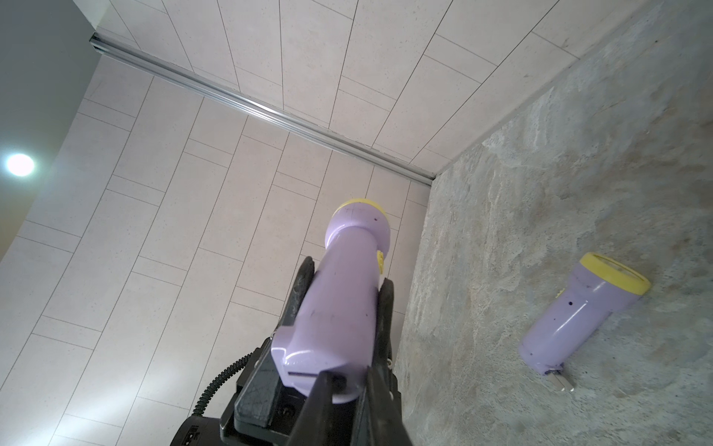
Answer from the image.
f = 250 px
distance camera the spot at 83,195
23.7 inches

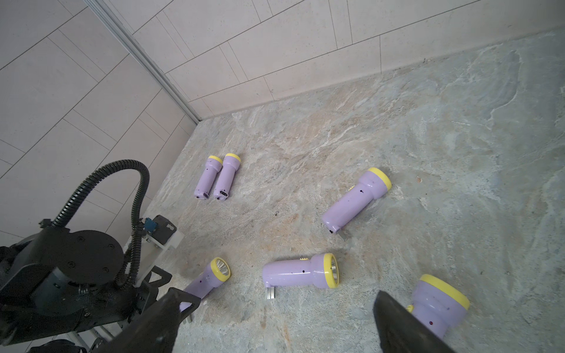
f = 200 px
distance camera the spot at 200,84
29.0 inches

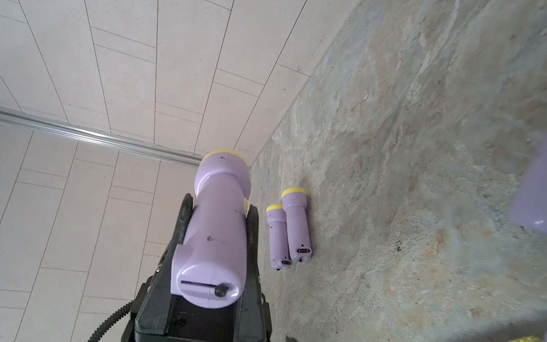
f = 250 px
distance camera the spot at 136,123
28.3 inches

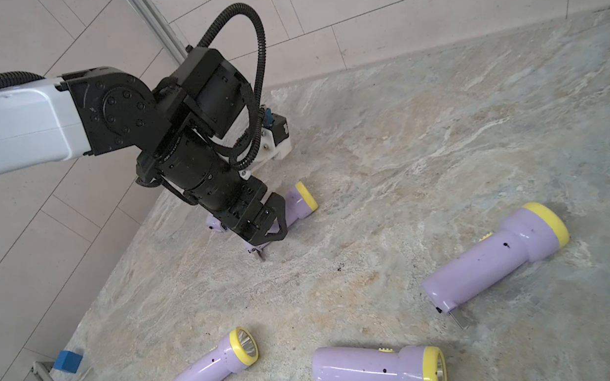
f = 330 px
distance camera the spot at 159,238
26.3 inches

